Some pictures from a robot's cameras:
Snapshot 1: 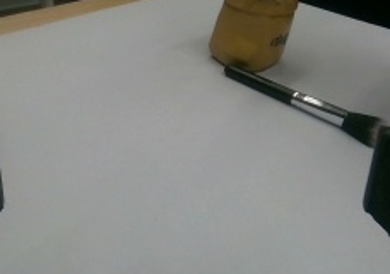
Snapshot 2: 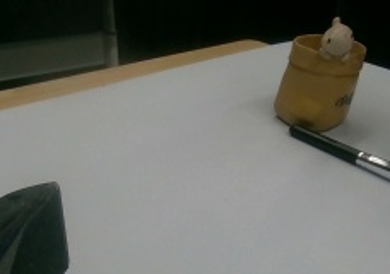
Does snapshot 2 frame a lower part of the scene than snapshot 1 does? no
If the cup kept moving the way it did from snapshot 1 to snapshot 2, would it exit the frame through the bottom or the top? the bottom
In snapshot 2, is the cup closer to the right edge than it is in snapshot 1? yes
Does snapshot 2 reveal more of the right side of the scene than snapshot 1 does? no
